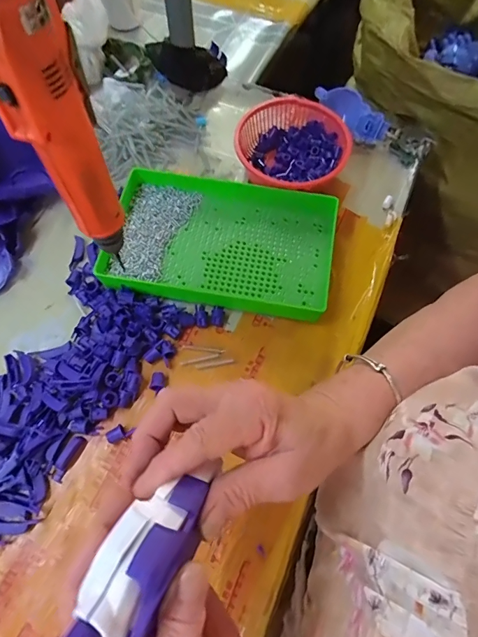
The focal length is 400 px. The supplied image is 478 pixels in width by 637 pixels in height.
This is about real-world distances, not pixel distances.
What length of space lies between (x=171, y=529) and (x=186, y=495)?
0.020m

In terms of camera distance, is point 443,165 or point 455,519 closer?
point 455,519

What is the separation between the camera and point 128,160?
19.92 inches

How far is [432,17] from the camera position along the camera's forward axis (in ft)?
2.200

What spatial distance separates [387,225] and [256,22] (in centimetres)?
47.6

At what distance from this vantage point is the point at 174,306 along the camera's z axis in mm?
427

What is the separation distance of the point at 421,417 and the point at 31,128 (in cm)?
27.1

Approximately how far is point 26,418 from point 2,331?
0.112m

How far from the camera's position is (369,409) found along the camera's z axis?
0.913ft

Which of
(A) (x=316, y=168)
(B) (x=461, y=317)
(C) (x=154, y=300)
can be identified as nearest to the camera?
(B) (x=461, y=317)

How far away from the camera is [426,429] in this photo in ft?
0.794

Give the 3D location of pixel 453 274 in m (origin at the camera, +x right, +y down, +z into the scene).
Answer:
(0.381, -0.077, 0.704)

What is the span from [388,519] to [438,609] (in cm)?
4.9

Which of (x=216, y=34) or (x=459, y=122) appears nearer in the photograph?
(x=459, y=122)

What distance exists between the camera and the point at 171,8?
1.537ft

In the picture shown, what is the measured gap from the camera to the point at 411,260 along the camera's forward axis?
2.318 feet

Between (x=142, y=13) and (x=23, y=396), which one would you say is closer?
(x=23, y=396)

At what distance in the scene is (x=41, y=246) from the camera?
47.6 cm

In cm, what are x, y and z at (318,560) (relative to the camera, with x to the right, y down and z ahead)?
(6.1, 18.7, 30.6)

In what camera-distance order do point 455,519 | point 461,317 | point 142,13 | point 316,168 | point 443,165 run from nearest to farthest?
point 455,519 → point 461,317 → point 316,168 → point 443,165 → point 142,13

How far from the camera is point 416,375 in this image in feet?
0.982

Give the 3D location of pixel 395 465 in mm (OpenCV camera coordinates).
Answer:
(97, 91, 245)

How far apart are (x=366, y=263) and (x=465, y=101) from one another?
0.250 m
